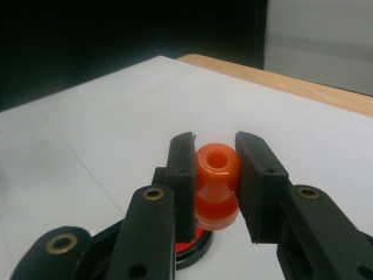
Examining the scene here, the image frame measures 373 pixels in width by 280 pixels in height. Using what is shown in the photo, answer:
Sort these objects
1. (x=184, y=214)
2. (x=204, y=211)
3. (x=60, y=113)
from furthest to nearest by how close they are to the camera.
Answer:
(x=60, y=113) > (x=204, y=211) > (x=184, y=214)

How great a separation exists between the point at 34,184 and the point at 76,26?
474mm

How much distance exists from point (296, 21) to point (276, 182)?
66.10 inches

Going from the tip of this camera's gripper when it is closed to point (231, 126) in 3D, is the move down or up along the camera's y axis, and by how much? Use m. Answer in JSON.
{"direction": "up", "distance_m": 0.024}

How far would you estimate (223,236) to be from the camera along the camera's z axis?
205 mm

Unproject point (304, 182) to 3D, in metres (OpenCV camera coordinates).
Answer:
(0.114, 0.041, 0.240)

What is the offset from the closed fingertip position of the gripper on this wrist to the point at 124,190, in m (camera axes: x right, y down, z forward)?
(-0.076, 0.046, 0.150)

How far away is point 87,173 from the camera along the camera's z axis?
292 mm

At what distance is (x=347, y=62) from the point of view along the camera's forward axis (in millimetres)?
1399

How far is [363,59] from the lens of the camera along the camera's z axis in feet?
4.413

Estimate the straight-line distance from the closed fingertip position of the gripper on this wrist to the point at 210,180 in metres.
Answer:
0.022

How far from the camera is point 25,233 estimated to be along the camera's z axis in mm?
232

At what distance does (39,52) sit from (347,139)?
2.028 feet

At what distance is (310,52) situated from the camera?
1495mm

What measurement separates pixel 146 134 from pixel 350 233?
0.992 feet

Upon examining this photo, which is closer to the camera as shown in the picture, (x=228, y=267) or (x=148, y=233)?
(x=148, y=233)

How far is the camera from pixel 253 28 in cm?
118.2

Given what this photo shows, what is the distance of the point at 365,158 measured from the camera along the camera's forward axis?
0.845 ft

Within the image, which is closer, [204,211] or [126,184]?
[204,211]

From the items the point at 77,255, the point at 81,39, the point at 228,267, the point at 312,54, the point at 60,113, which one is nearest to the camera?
the point at 77,255

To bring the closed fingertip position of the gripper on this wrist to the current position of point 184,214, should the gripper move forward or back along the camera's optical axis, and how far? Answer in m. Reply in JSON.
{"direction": "back", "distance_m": 0.036}

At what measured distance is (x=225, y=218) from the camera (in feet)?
0.322

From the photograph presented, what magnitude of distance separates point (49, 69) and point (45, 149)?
33.7cm

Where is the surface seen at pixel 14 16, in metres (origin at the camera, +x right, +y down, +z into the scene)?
(-0.349, -0.250, 0.519)

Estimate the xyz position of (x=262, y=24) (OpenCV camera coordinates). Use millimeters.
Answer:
(459, -697, 1503)

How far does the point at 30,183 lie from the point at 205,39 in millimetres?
1032

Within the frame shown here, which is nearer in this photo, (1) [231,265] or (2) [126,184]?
(1) [231,265]
